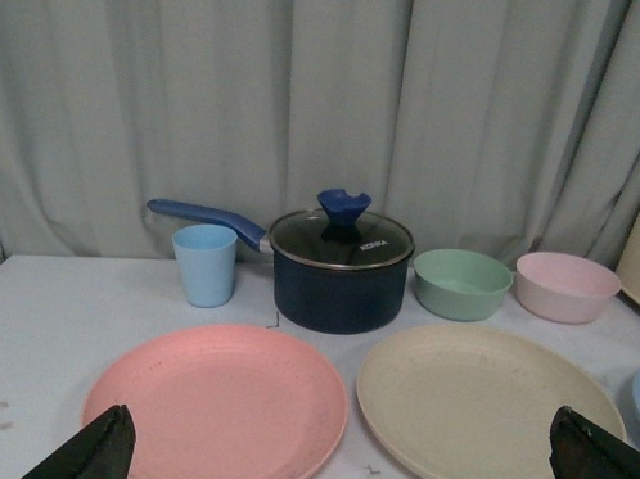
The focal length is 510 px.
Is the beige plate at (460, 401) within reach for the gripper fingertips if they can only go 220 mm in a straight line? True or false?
False
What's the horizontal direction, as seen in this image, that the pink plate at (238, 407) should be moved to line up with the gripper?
right
